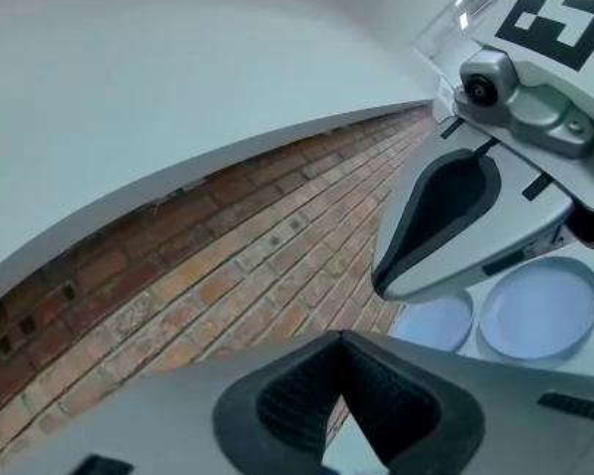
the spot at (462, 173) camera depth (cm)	10.2
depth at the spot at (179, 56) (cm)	51.4
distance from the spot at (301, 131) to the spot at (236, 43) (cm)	43.1
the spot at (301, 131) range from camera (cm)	69.1
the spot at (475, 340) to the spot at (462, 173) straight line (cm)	46.3
